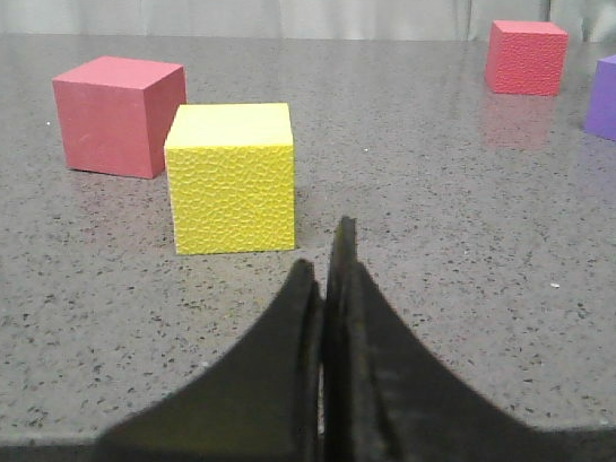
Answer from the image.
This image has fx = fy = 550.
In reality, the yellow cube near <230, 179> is 5.9 centimetres wide.
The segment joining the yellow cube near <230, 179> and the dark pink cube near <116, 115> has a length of 12.0 centimetres.
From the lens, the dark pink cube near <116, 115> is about 34.3 centimetres away.
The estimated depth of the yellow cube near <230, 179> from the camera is 26.6 centimetres.
